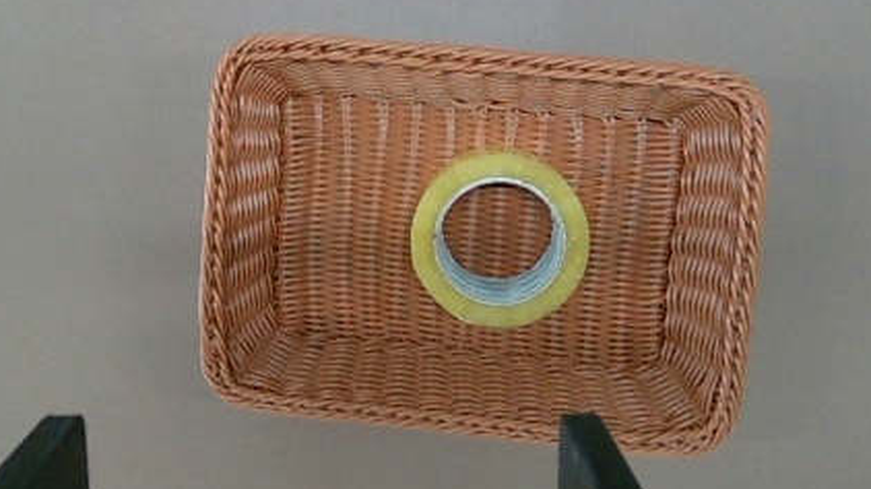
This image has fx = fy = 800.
how much to nudge the hand left or right for the tape at (424,246)
In centimetres, please.

Right by 4.0 centimeters.

Report the depth value at the tape at (424,246). In centimetres, please.

About 50.4 centimeters.

